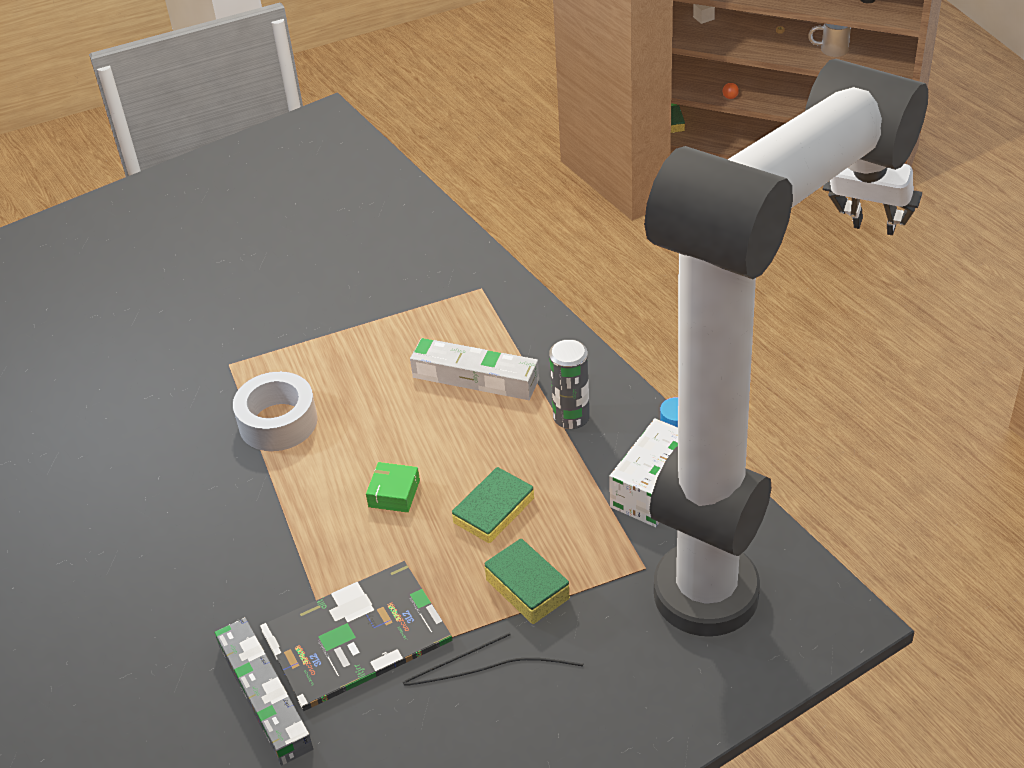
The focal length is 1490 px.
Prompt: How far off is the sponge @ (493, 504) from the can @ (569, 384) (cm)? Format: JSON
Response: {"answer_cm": 20}

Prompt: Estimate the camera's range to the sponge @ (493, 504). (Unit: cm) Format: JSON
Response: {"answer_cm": 203}

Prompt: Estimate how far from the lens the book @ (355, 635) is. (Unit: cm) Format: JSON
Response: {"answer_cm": 190}

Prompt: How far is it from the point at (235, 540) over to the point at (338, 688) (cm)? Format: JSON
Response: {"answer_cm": 30}

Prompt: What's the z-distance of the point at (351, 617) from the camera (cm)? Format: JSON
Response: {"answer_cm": 192}

